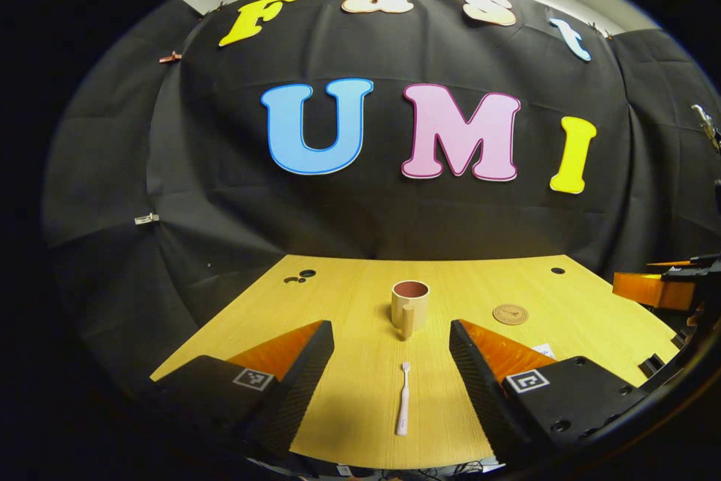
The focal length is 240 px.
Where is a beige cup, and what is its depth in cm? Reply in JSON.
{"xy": [410, 306], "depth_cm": 39.3}
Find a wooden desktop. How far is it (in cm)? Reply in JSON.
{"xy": [358, 294], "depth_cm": 57.0}
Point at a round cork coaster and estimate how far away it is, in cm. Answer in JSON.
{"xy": [509, 314], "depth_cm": 46.8}
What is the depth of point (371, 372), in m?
0.314
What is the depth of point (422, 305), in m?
0.430
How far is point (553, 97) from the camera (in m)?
0.540
